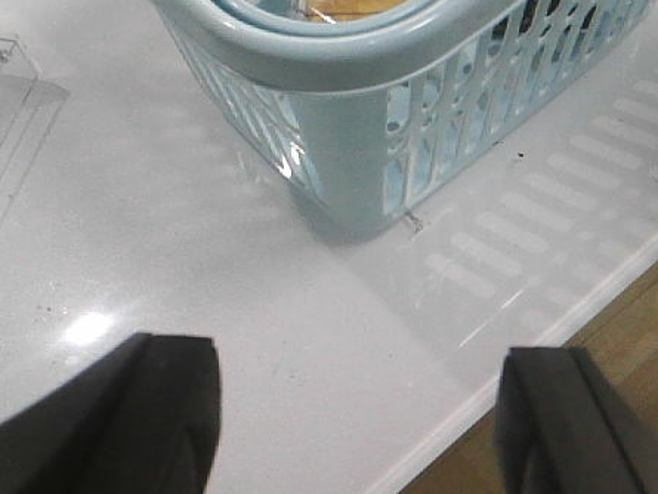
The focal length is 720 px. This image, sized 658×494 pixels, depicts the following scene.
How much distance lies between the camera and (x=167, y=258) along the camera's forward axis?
1.354ft

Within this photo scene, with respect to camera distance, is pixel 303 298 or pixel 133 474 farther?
pixel 303 298

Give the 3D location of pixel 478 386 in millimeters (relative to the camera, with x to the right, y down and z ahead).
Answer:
(74, 69, 358)

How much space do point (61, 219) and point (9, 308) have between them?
0.058 m

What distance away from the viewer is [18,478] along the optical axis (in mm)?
77

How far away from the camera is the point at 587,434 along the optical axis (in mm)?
89

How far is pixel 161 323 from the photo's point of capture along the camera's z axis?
39.4cm

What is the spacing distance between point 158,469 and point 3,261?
0.377 meters

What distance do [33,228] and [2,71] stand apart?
0.129m

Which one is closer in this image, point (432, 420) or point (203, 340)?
point (203, 340)

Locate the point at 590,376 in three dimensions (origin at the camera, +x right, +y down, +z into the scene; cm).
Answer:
(3.7, 1.8, 10.1)

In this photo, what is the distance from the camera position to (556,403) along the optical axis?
96 millimetres

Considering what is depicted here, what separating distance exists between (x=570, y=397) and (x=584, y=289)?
11.67 inches

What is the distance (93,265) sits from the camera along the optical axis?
41.5 cm

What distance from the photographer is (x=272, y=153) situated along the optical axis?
40.1 cm

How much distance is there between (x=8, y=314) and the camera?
0.407 m

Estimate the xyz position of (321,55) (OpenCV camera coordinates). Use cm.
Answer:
(-0.2, -6.0, 22.4)

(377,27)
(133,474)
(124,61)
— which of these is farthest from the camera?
(124,61)

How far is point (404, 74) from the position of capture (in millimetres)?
234

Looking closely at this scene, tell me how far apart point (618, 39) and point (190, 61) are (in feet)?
0.842

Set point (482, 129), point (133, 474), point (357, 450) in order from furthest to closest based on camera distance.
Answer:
1. point (482, 129)
2. point (357, 450)
3. point (133, 474)

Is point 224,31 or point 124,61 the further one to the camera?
point 124,61

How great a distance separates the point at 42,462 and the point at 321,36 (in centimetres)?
17.5
